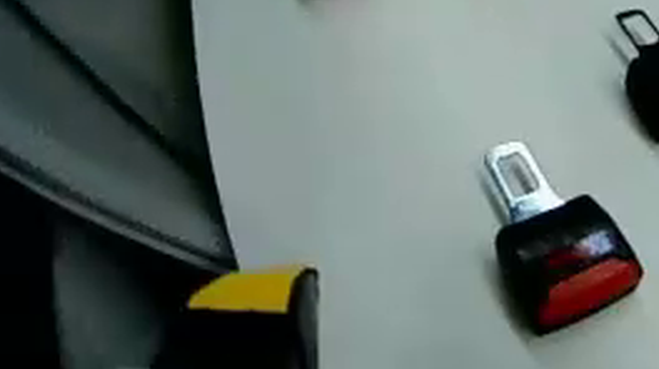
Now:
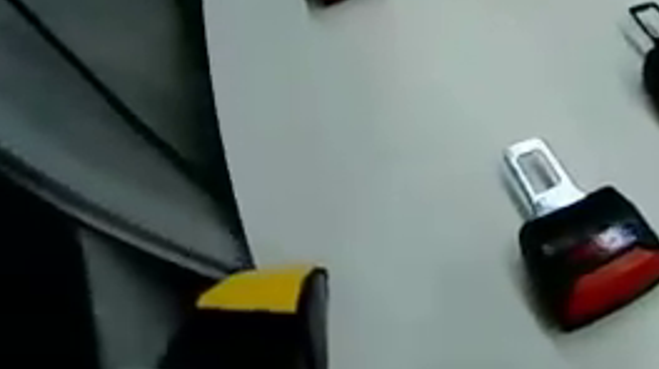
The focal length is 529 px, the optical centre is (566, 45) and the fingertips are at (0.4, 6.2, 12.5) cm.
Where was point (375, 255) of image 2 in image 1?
[358, 251]
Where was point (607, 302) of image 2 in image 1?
[580, 309]
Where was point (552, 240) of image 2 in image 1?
[528, 246]
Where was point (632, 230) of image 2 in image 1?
[608, 240]
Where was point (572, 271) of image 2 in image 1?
[547, 277]
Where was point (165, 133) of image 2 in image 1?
[146, 112]
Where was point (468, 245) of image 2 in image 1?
[445, 247]
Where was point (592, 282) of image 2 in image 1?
[566, 289]
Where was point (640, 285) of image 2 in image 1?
[612, 294]
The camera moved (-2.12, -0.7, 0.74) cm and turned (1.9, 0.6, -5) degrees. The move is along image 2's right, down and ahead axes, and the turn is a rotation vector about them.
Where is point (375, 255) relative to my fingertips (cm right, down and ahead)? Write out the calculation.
In image 1: (358, 251)
Lens distortion: too large to triangulate
Depth by eye: about 21.0 cm
Right of the camera: about -8.5 cm
Down from the camera: about 9.3 cm
Offset = (right, down, depth) - fingertips = (-8.5, 9.3, 21.0) - (0.4, 6.2, 12.5) = (-8.9, 3.1, 8.5) cm
Is that point where the fingertips would close? no
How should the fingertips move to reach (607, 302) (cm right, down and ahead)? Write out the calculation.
In image 1: (580, 309)
Lens distortion: too large to triangulate
Depth by eye: about 19.0 cm
Right of the camera: about 1.6 cm
Down from the camera: about 10.1 cm
Offset = (right, down, depth) - fingertips = (1.6, 10.1, 19.0) - (0.4, 6.2, 12.5) = (1.2, 3.9, 6.5) cm
Is that point where the fingertips would close? no
